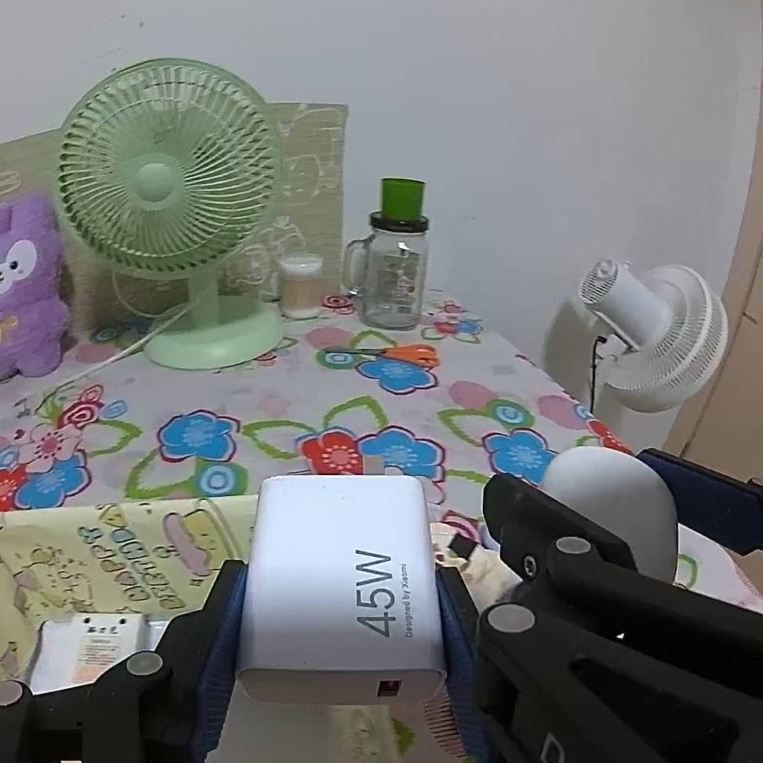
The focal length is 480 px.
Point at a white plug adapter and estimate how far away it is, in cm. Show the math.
Location: (342, 604)
Edges: (246, 589), (435, 589)
Span in the image = 435 − 246 = 189 px
True span ≈ 4.4 cm
Depth = focal length × true span ÷ span in the image = 480 × 4.4 ÷ 189 = 11.2 cm
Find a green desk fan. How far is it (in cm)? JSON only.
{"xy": [168, 156], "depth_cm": 32.4}
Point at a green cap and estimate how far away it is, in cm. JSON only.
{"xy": [399, 195], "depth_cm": 49.2}
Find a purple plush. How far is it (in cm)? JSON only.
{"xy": [21, 318], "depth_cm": 45.1}
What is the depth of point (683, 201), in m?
0.75
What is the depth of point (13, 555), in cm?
20.8
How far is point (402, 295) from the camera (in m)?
0.56
